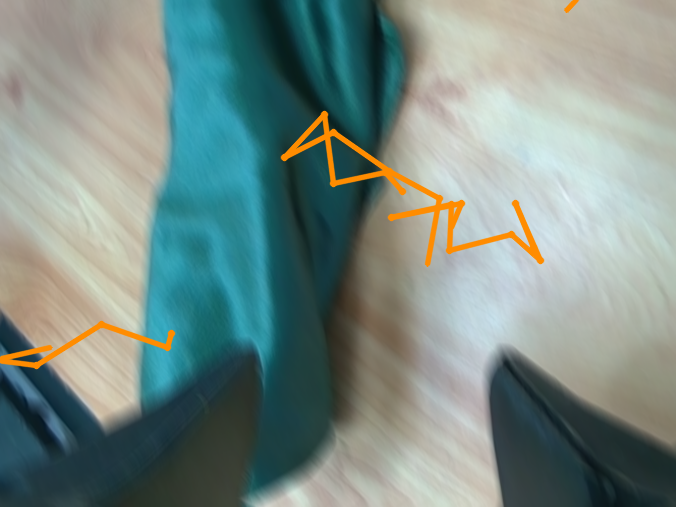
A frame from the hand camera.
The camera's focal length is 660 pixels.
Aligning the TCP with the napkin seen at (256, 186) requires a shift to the left.
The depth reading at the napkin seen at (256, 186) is 0.208 metres.
